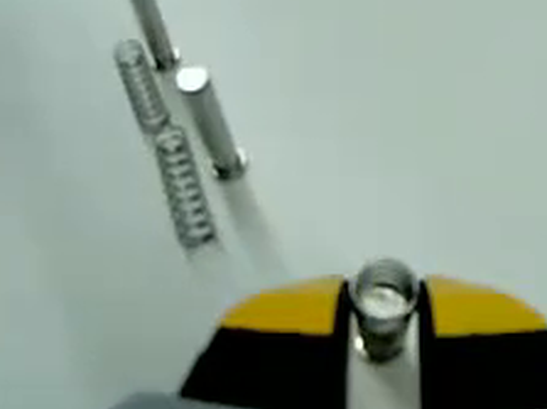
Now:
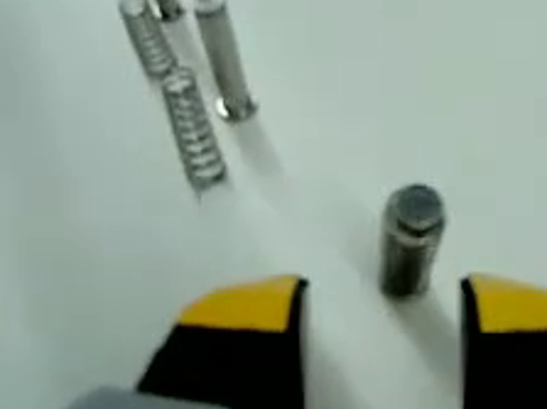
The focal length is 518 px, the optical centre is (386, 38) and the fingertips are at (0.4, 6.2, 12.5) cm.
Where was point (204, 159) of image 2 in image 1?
[195, 218]
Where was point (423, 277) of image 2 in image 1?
[397, 344]
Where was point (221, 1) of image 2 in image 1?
[206, 78]
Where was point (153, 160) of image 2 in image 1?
[146, 215]
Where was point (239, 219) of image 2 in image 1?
[228, 278]
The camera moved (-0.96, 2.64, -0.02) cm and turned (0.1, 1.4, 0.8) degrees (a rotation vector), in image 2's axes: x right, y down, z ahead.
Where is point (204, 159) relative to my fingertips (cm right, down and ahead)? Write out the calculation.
Match in image 1: (195, 218)
Lens distortion: too large to triangulate
Depth ≈ 18.3 cm
Right of the camera ≈ -6.8 cm
Down from the camera ≈ 4.6 cm
From the fingertips = (right, down, depth) − fingertips = (-6.8, 4.6, 18.3) − (0.4, 6.2, 12.5) = (-7.2, -1.6, 5.8) cm
Between the fingers? no
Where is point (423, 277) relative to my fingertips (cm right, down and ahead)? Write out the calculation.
Match in image 1: (397, 344)
Lens distortion: too large to triangulate
Depth ≈ 14.0 cm
Right of the camera ≈ 1.1 cm
Down from the camera ≈ 7.0 cm
From the fingertips = (right, down, depth) − fingertips = (1.1, 7.0, 14.0) − (0.4, 6.2, 12.5) = (0.7, 0.8, 1.5) cm
Between the fingers? maybe
